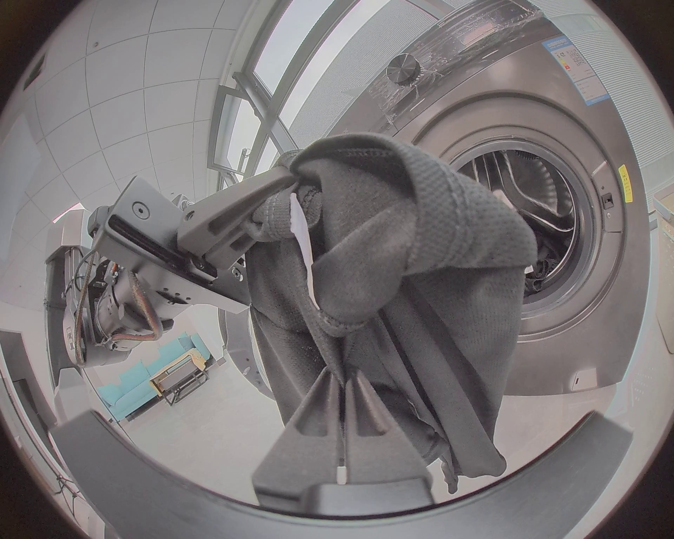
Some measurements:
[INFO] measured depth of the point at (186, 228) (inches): 2.9
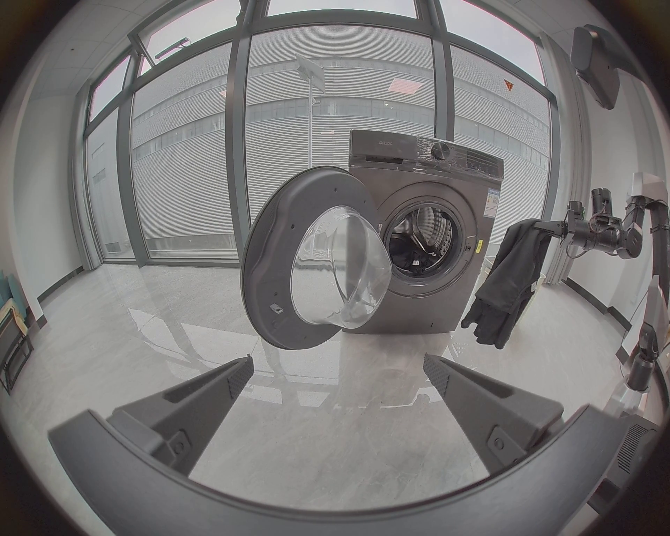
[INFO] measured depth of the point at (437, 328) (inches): 31.6
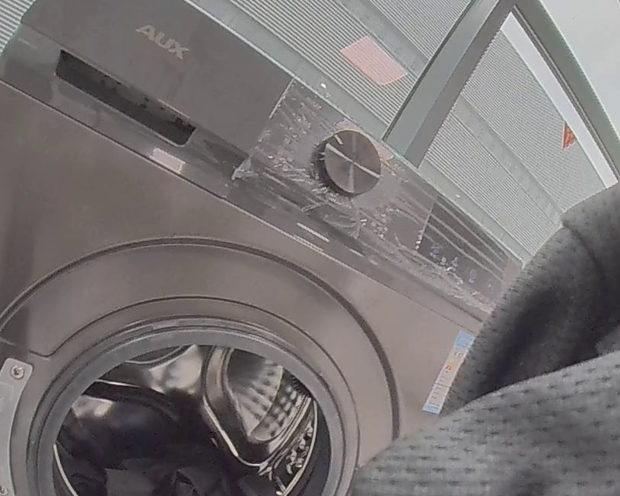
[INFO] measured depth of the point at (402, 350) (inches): 16.6
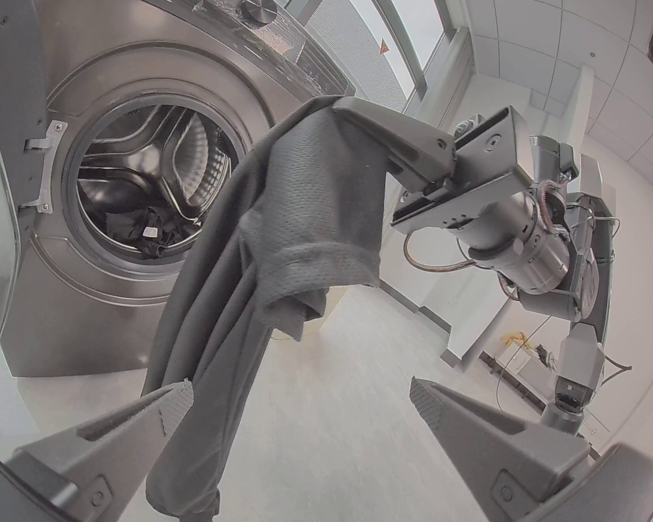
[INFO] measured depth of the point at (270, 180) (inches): 4.2
